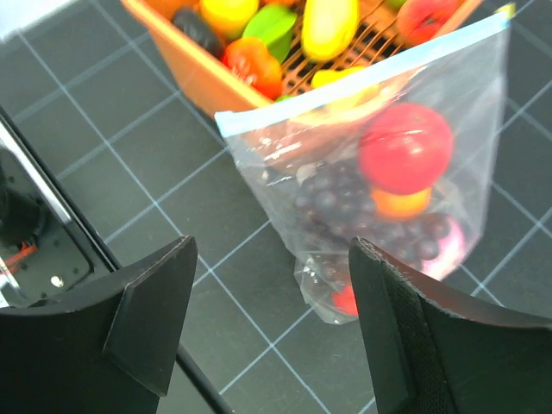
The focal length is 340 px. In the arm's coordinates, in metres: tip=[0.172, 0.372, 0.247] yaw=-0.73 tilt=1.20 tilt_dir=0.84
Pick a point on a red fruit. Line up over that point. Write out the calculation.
Red fruit: pixel (405, 148)
Where the gripper would land: (274, 290)
Offset right in the picture ≈ 0.105 m
Offset up in the picture ≈ 0.100 m
Picture right, in the arm's axes = (cos(yaw), sin(yaw)) = (cos(-0.73), sin(-0.73)) = (0.745, -0.667)
Picture up, in the arm's axes = (-sin(yaw), cos(yaw)) = (0.667, 0.745)
Move = offset right · picture right + offset up · picture up = 0.105 · (0.745, -0.667) + 0.100 · (0.667, 0.745) = (0.145, 0.004) m
Target = tip + move = (0.172, 0.372) + (0.145, 0.004) = (0.317, 0.376) m
Length of the move = √(0.145² + 0.004²) = 0.145 m
Already lined up (within 0.02 m)? 0.145 ≥ 0.02, so no
